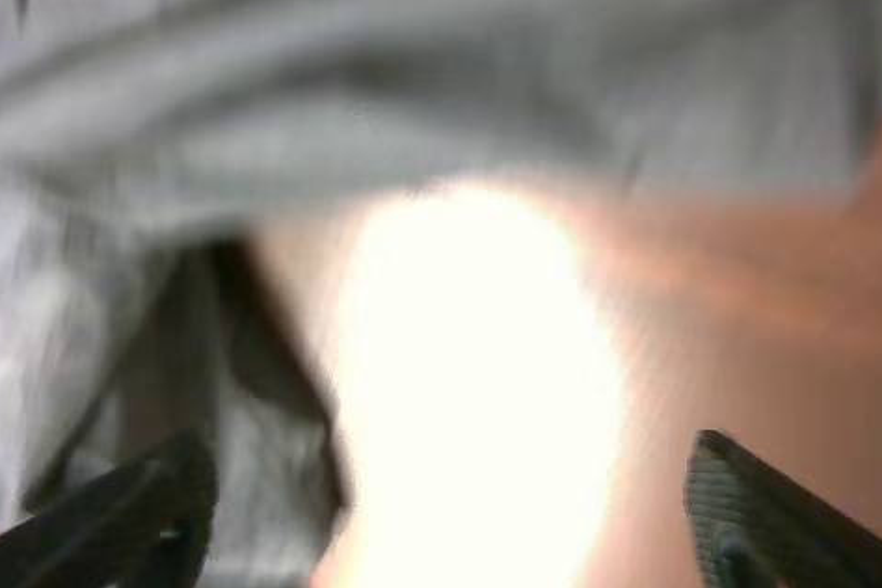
**The grey cloth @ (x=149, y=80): how do the jaws need to move on all three axes to get there? Roughly is fine.**
left by 11cm, up by 4cm and forward by 16cm

